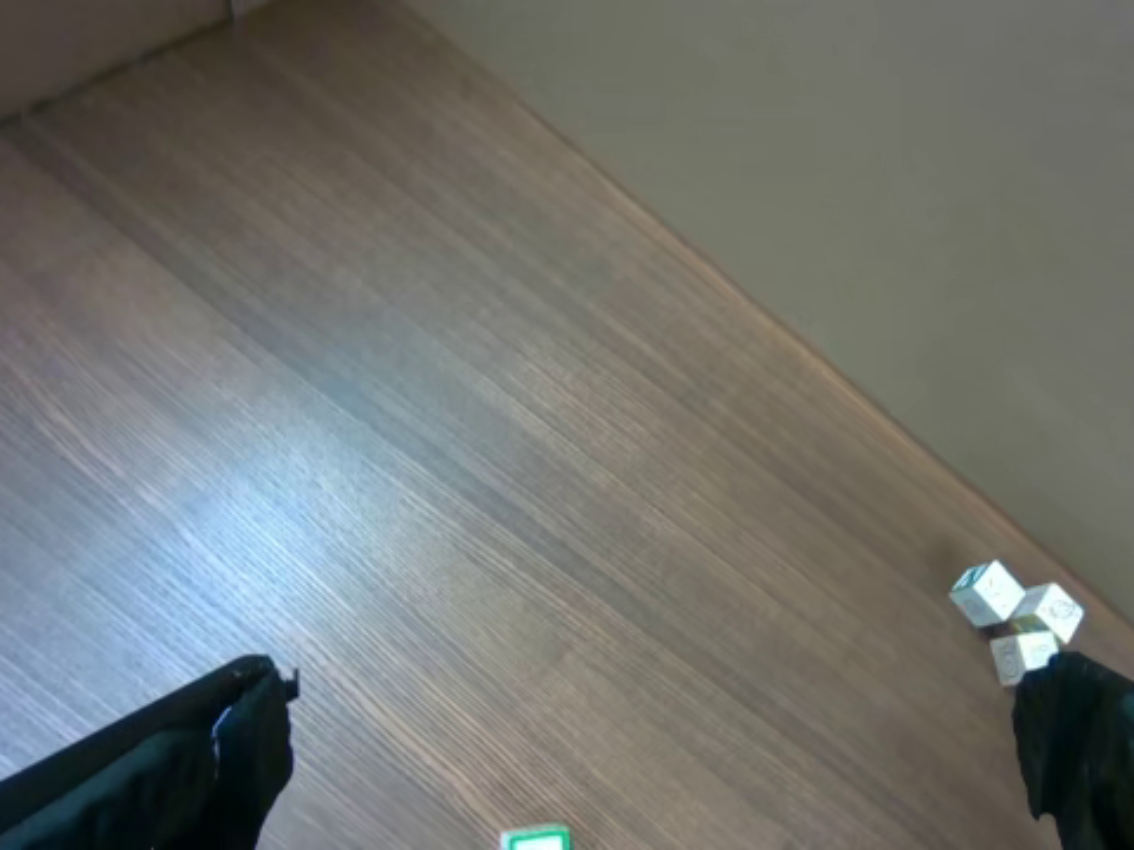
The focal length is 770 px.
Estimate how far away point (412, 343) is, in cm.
48.8
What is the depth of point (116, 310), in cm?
44.2
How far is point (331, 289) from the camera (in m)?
0.487
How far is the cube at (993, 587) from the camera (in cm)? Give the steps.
Real span ≈ 3.9 cm
Endpoints: (965, 613), (1009, 574)
Span in the image = √((1009 - 965)² + (613 - 574)²) = 59 px
Distance = focal length × real span / span in the image = 770 × 3.9 / 59 = 50.9 cm
